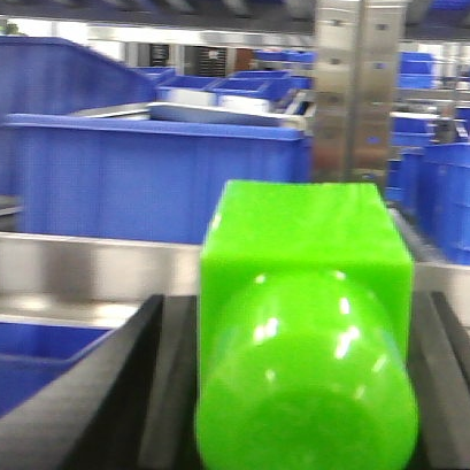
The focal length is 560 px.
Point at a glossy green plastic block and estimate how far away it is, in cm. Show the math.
Position in the image: (306, 268)
Edge pixels: (200, 325), (408, 325)
Size in the image = 408 − 200 = 208 px
Physical size ≈ 3.2 cm
Distance from the camera = focal length × physical size / size in the image = 560 × 3.2 / 208 = 8.6 cm
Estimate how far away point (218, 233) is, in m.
0.093
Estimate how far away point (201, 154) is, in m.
0.695
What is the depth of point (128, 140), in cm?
69.7
